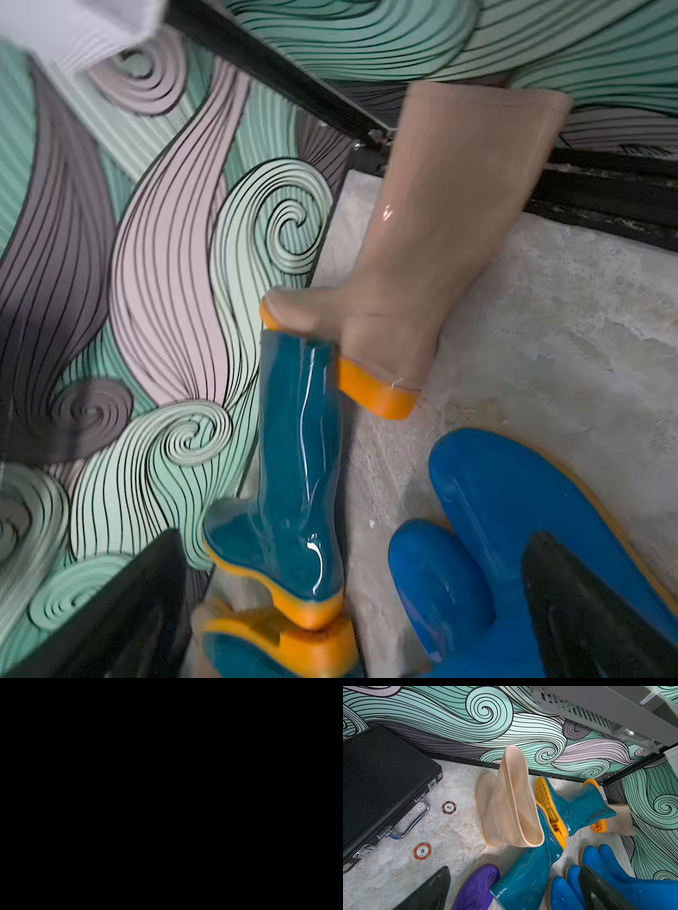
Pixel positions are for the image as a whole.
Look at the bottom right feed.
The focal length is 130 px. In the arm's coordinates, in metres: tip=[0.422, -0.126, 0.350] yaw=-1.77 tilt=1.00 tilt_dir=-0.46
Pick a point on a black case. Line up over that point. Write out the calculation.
Black case: at (369, 788)
Where the gripper would land: (471, 868)
Error right in the picture: about -0.261 m
Error up in the picture: about 0.159 m
Picture right, in the arm's axes = (cos(yaw), sin(yaw)) = (cos(-1.77), sin(-1.77)) = (-0.198, -0.980)
Picture up, in the arm's axes = (-sin(yaw), cos(yaw)) = (0.980, -0.198)
Move = error right * picture right + error up * picture up = -0.261 * (-0.198, -0.980) + 0.159 * (0.980, -0.198) = (0.207, 0.224) m
Target = tip + move = (0.422, -0.126) + (0.207, 0.224) = (0.629, 0.098) m
Length of the move = sqrt(0.207^2 + 0.224^2) = 0.305 m
Lined up already (within 0.02 m)? 0.305 >= 0.02, so no
